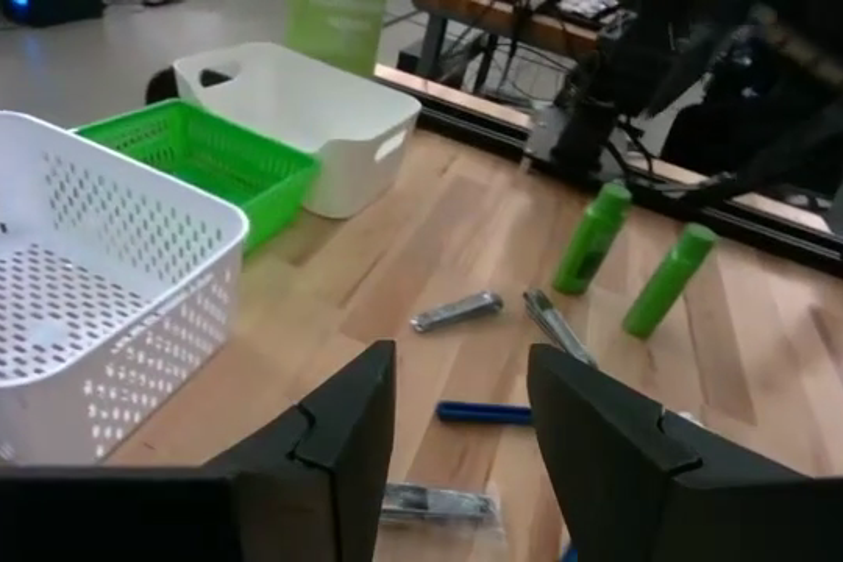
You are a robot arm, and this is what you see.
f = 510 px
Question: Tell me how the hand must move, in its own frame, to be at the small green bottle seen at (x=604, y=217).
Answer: right 135 mm, down 30 mm, forward 295 mm

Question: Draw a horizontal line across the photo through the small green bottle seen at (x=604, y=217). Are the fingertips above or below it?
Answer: below

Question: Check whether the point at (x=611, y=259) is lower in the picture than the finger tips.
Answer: no

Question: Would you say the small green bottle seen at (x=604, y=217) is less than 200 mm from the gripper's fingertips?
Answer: no

